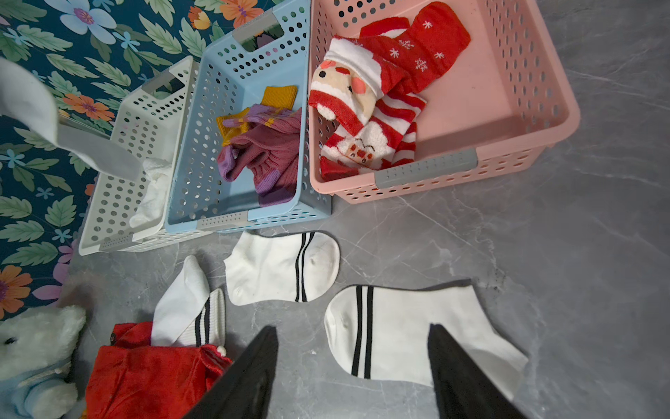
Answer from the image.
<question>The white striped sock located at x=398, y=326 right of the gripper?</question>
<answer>yes</answer>
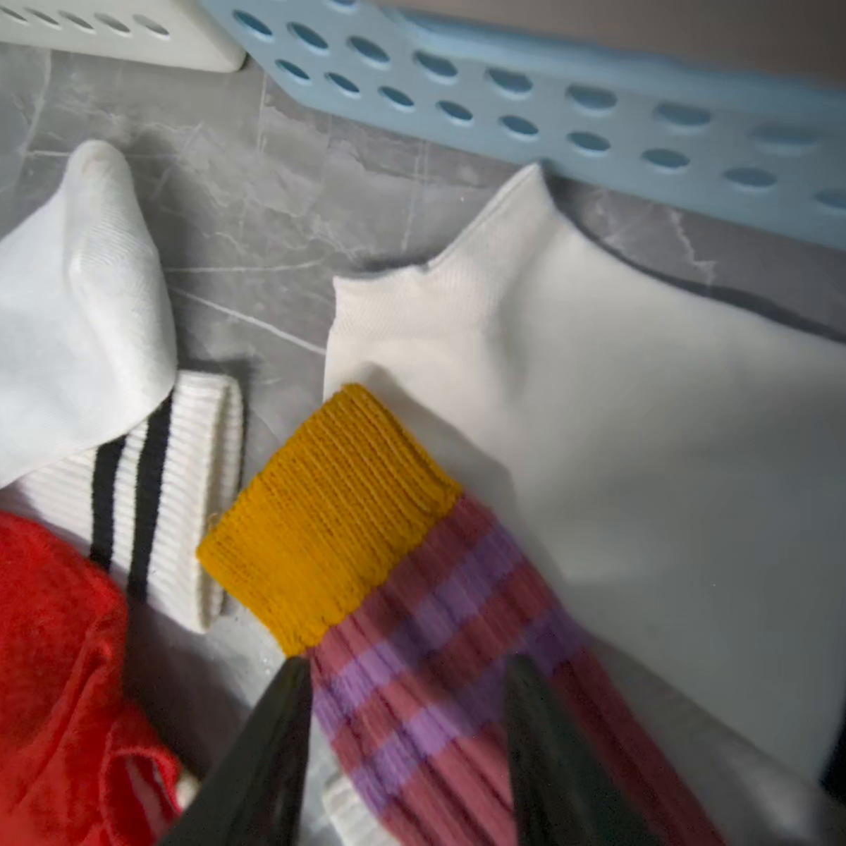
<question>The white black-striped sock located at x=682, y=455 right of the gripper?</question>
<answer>yes</answer>
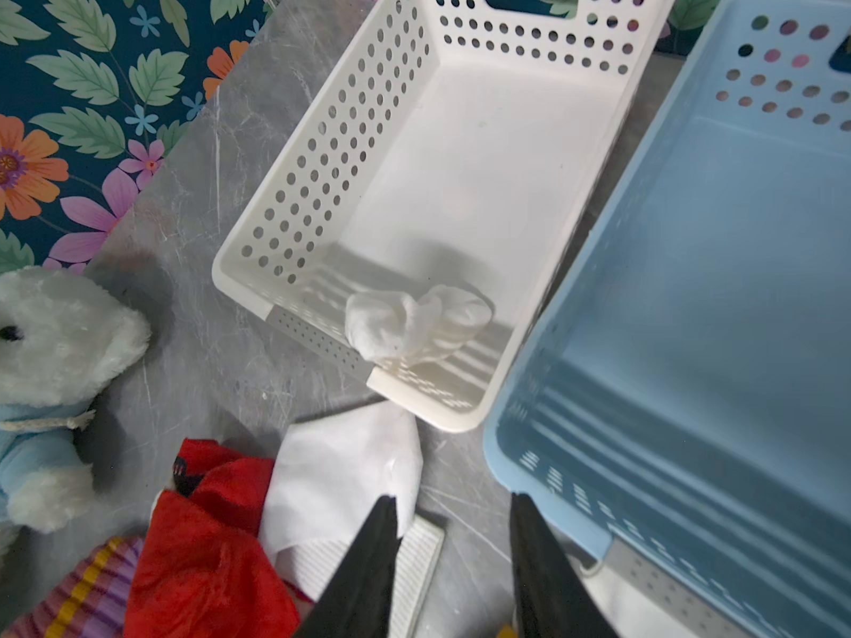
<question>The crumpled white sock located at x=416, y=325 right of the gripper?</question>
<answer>no</answer>
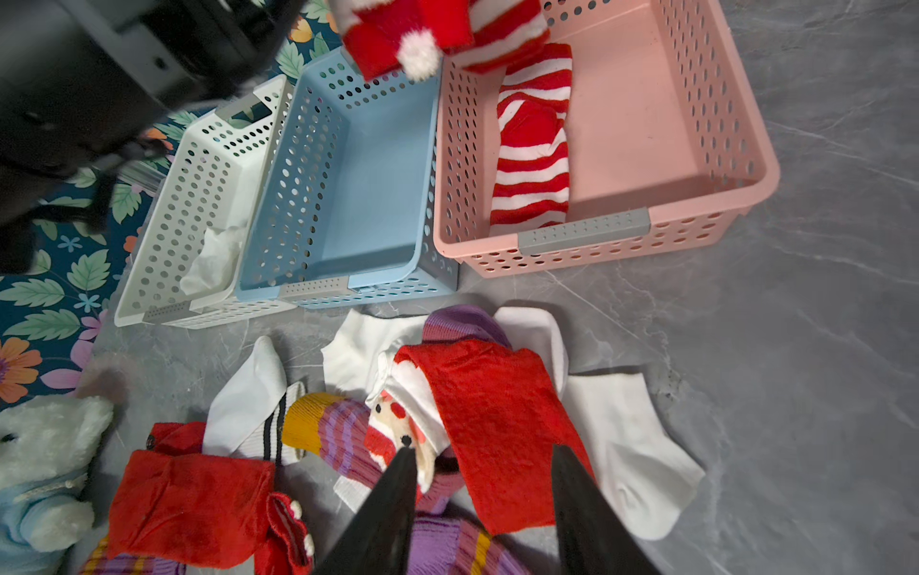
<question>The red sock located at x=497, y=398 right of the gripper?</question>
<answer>yes</answer>
